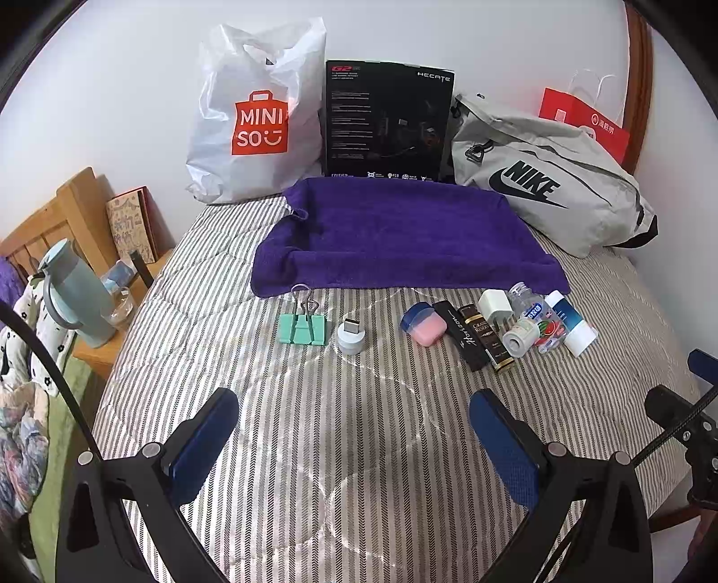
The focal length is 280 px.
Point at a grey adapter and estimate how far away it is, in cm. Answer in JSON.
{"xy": [350, 339], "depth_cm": 22.6}
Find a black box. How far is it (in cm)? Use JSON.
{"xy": [388, 121], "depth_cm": 37.9}
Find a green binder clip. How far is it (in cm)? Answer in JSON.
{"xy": [301, 330], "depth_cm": 24.3}
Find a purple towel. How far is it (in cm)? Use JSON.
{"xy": [403, 234], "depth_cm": 35.2}
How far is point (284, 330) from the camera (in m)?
0.24
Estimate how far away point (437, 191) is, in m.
0.41
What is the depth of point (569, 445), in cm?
16.9
